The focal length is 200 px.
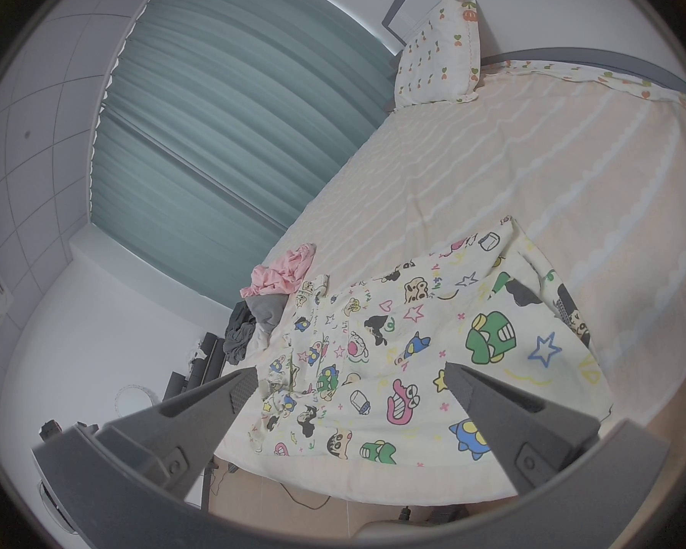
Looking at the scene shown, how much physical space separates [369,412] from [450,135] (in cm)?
59.0

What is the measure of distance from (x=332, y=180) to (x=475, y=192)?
1051 mm

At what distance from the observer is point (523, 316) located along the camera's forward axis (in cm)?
13.1

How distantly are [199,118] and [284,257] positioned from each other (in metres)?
1.55

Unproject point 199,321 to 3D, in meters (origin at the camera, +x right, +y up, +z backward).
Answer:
(-1.872, -0.614, -2.212)

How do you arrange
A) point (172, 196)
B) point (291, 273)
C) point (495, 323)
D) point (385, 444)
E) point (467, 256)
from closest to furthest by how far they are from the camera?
1. point (495, 323)
2. point (385, 444)
3. point (467, 256)
4. point (291, 273)
5. point (172, 196)

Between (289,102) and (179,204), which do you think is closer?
(289,102)

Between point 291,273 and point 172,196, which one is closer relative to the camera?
point 291,273

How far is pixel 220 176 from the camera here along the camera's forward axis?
1.45m

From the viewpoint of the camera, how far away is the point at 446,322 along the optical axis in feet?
0.65

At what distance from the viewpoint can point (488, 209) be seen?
0.759ft

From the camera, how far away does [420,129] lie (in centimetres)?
53.1

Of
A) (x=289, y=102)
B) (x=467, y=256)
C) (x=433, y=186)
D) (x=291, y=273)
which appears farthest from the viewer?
(x=289, y=102)

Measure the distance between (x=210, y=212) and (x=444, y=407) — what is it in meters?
2.17

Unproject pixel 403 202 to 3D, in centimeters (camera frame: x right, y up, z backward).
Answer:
(13.3, 15.8, -41.3)

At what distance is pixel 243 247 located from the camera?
1.95 metres

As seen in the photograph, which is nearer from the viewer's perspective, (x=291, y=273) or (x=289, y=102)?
(x=291, y=273)

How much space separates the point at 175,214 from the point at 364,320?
7.541 feet

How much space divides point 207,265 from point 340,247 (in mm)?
2217

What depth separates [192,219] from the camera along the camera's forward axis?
1685 millimetres

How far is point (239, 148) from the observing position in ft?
4.33

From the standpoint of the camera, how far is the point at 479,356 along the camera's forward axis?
149 mm

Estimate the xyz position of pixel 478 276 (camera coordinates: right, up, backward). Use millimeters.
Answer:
(151, -3, -194)
